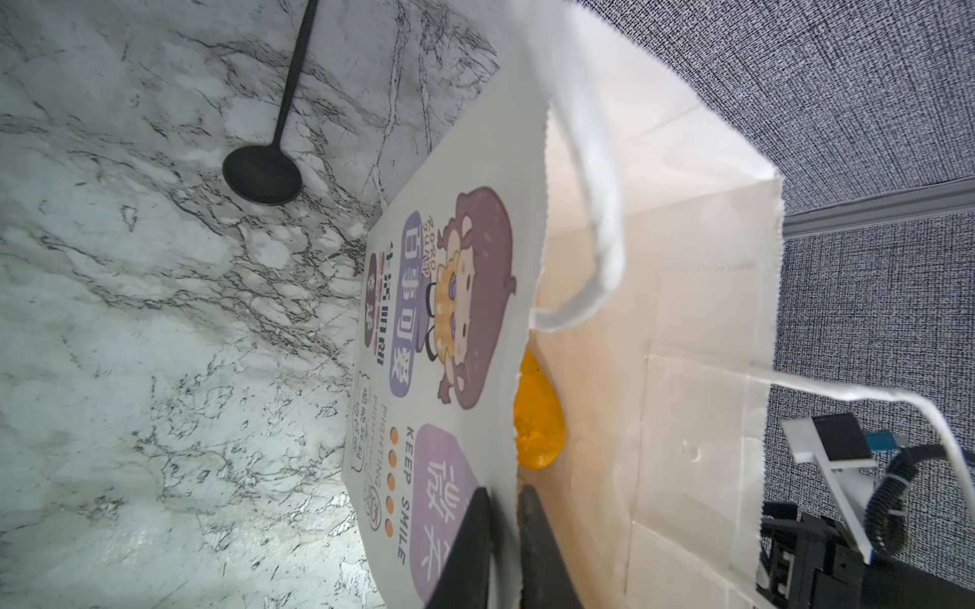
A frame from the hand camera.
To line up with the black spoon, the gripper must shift left.
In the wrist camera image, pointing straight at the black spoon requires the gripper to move up.
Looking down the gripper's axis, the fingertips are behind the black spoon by 21.5 cm.
